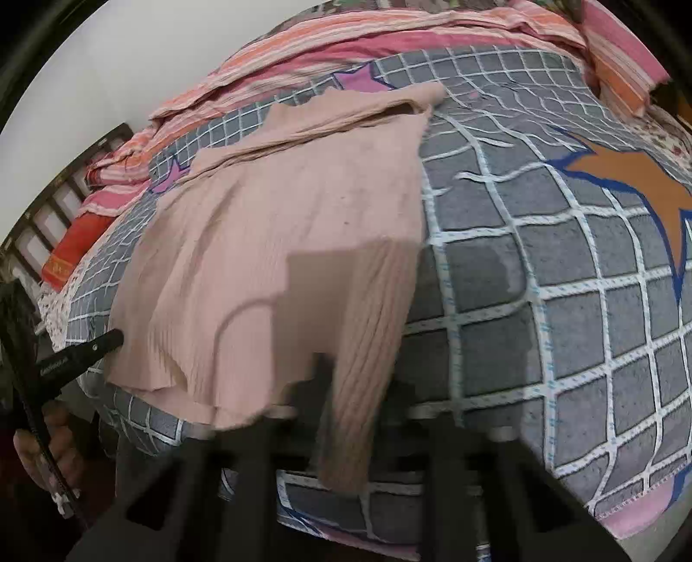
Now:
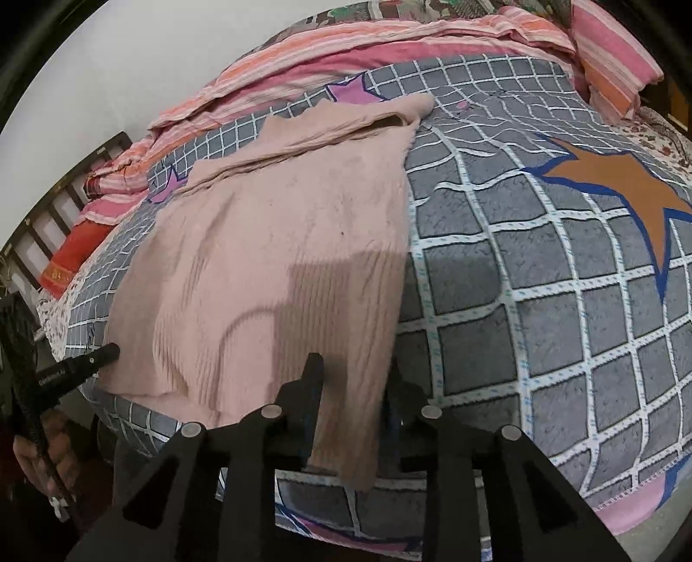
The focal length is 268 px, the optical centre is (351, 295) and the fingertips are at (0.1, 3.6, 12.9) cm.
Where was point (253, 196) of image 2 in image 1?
[257, 184]
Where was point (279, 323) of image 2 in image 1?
[277, 316]
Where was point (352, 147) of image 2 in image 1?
[362, 135]
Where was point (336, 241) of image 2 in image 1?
[343, 232]
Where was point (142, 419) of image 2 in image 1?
[142, 417]
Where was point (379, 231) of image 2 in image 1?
[389, 222]
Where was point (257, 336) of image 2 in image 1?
[254, 329]
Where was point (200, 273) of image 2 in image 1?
[200, 264]
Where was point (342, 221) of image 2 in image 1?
[351, 212]
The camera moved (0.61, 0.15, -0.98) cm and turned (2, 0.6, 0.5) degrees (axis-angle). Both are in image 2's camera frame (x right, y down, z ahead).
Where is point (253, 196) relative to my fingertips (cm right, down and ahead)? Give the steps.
In image 1: (257, 184)
Lens distortion: too large to triangulate
Depth by eye ≈ 20.4 cm
Right of the camera ≈ -8.2 cm
Down from the camera ≈ -8.4 cm
From the fingertips = (right, down, depth) − fingertips = (-8.2, -8.4, 20.4) − (0.1, 3.6, 12.9) = (-8.3, -12.0, 7.5) cm
Between the fingers? no
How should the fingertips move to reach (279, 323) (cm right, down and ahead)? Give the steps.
In image 1: (277, 316)
Lens distortion: small
Without the rotation = (277, 316) rotated by (-2, -0.6, -0.5) degrees = (274, 326)
Shift in x = 274 − 279 = -5 px, too small to triangulate
Depth by eye ≈ 13.4 cm
Right of the camera = (x − centre x) × depth / focal length = (279 − 351) × 13.4 / 268 = -3.6 cm
Down from the camera = (y − centre y) × depth / focal length = (323 − 295) × 13.4 / 268 = 1.4 cm
From the fingertips = (right, down, depth) − fingertips = (-3.6, 1.4, 13.4) − (0.1, 3.6, 12.9) = (-3.7, -2.2, 0.5) cm
Between the fingers? no
